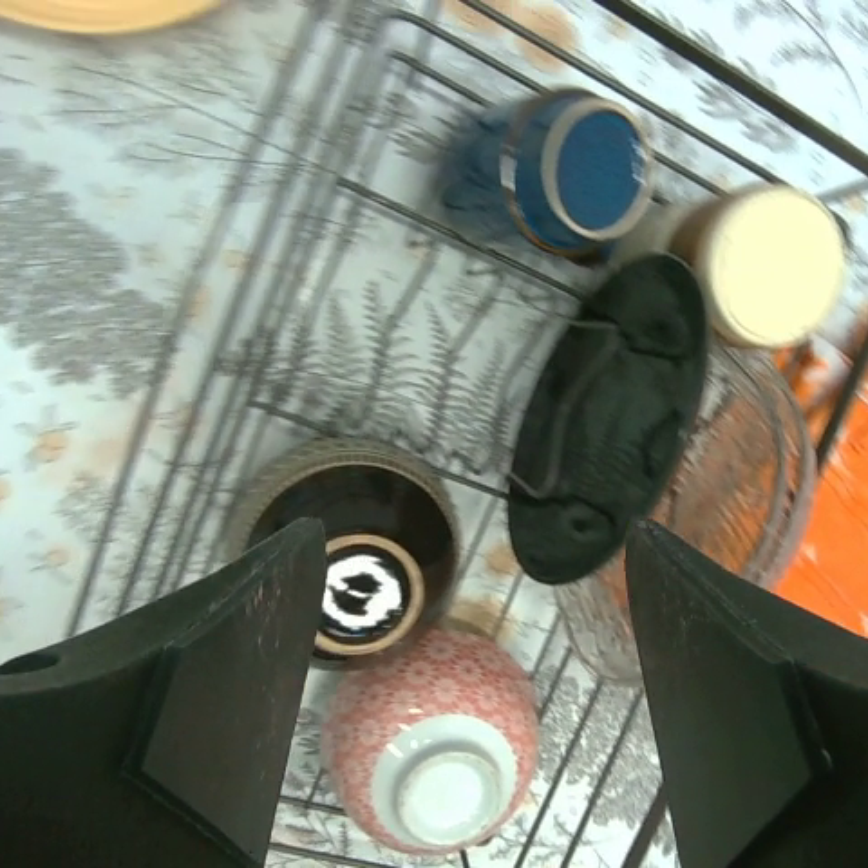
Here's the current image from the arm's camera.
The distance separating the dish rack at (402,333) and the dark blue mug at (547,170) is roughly 0.131 m.
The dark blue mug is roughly 0.055 m across.
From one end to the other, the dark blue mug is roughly 0.085 m.
